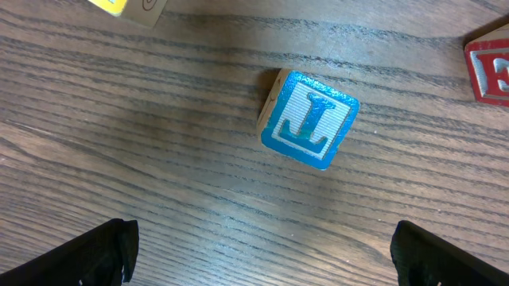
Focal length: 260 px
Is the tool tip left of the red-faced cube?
yes
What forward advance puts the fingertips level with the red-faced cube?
4.2 cm more.
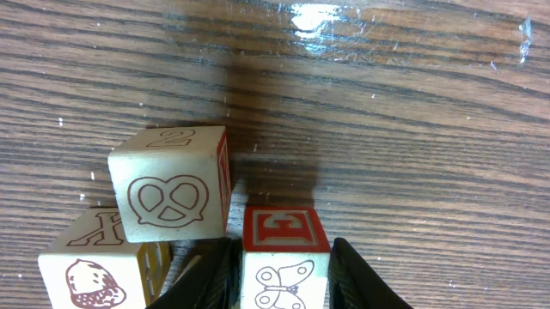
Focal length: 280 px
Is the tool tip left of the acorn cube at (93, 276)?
no
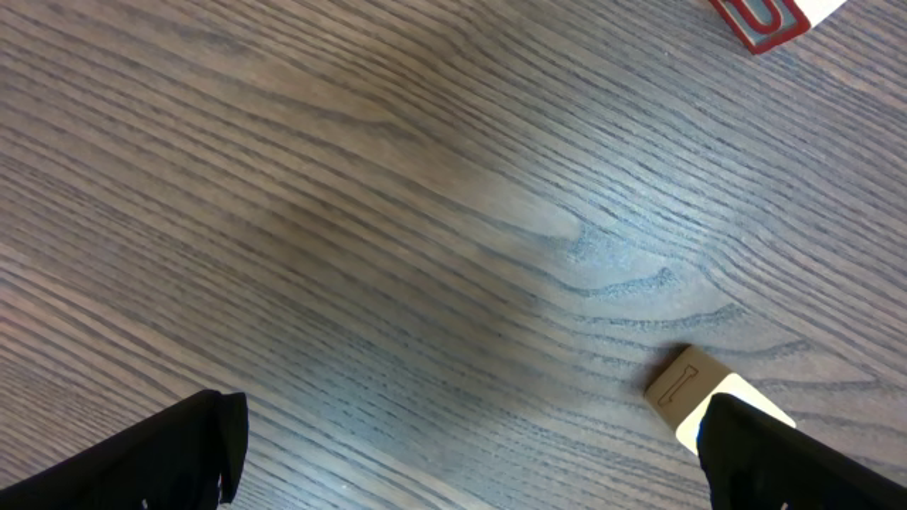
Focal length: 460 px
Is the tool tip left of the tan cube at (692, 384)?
yes
